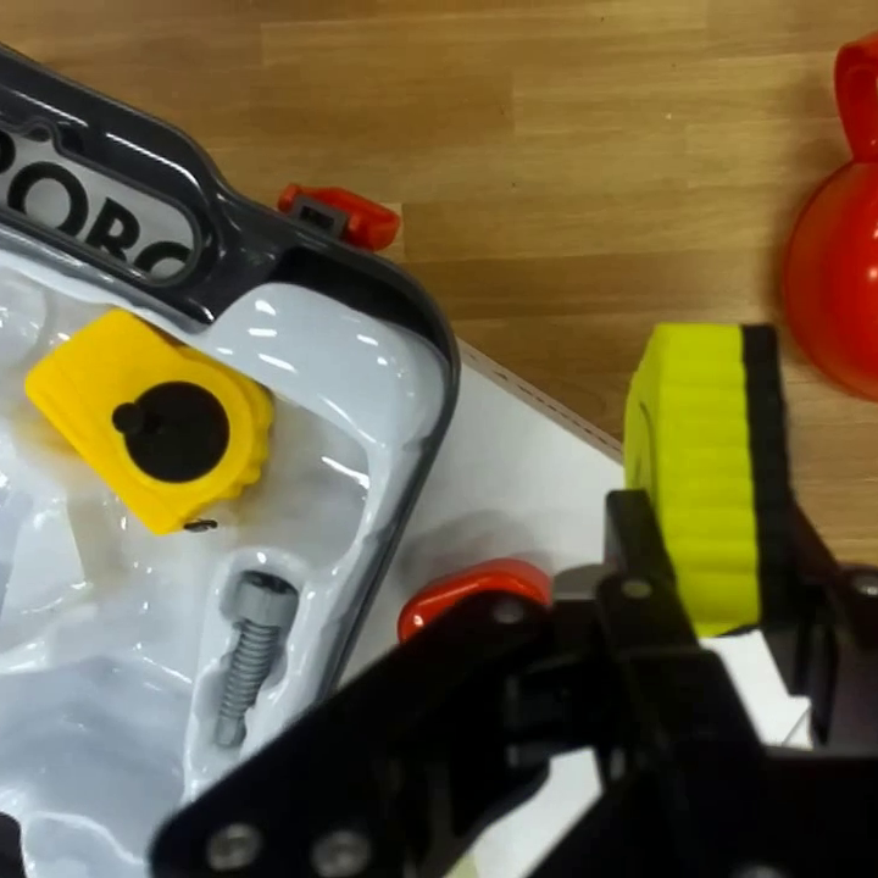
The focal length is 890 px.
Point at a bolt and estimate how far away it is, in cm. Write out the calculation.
Pixel: (264, 595)
Endpoints: (244, 738), (269, 575)
Apparent size = √((269 - 244)² + (738 - 575)²) = 165 px
Physical size ≈ 5.1 cm
Depth = focal length · physical size / apparent size = 890 · 5.1 / 165 = 27.5 cm
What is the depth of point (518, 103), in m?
0.406
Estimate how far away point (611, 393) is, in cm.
41.8
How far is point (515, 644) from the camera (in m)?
0.114
